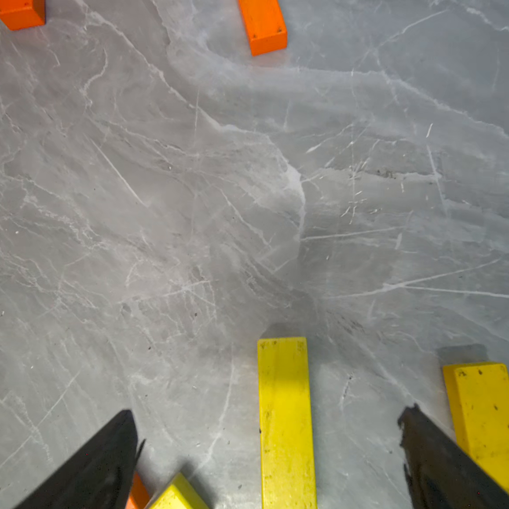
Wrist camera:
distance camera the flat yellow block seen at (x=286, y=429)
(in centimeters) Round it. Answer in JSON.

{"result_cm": 17}

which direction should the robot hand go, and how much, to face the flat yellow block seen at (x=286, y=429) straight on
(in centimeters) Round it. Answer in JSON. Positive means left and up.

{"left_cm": -1, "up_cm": -7}

